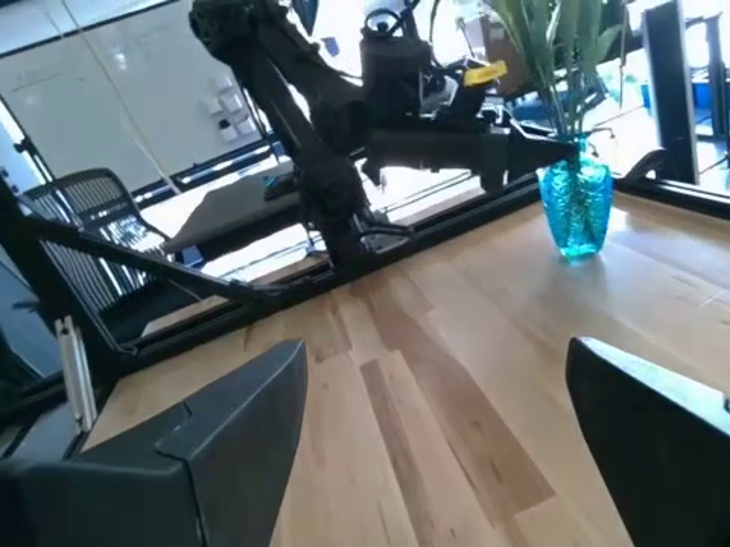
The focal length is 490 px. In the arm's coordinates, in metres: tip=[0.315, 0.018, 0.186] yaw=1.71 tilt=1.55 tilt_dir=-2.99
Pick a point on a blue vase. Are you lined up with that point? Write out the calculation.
Blue vase: at (575, 181)
Spot straight below the gripper: below the image
Gap right in the image ≈ 0.142 m
Gap up in the image ≈ 0.398 m
Image right, in the arm's axes = (cos(yaw), sin(yaw)) = (cos(1.71), sin(1.71)) = (-0.139, 0.990)
Image up, in the arm's axes = (-sin(yaw), cos(yaw)) = (-0.990, -0.139)
Move = gap right × image right + gap up × image up = 0.142 × (-0.139, 0.990) + 0.398 × (-0.990, -0.139) = (-0.414, 0.085) m
New position = tip + move = (0.315, 0.018) + (-0.414, 0.085) = (-0.099, 0.103) m
Length of the move = √((-0.414)² + 0.085²) = 0.423 m
Lined up (within 0.02 m)? 0.423 ≥ 0.02, so no
